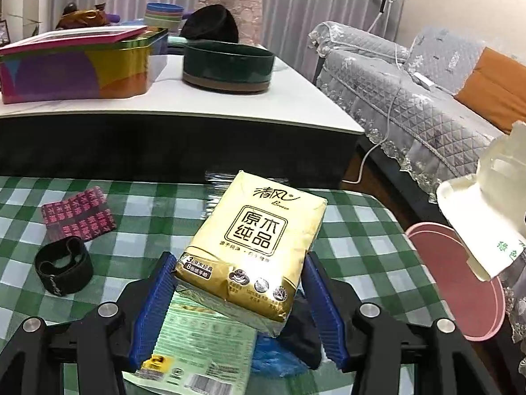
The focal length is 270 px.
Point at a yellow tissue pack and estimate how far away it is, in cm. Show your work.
Position in the image: (241, 266)
Opposite edges: (197, 231), (301, 268)
Size in pixels = √((301 - 197)² + (268 - 231)²) = 110 px
Real size ≈ 4.7 cm
Depth = focal length · real size / size in pixels = 270 · 4.7 / 110 = 11.5 cm
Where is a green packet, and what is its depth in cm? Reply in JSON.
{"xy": [201, 358], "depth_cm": 17.5}
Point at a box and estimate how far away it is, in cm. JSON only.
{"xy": [105, 61], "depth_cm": 27.6}
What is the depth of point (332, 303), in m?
0.079
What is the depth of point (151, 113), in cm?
29.0
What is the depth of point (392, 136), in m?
0.925
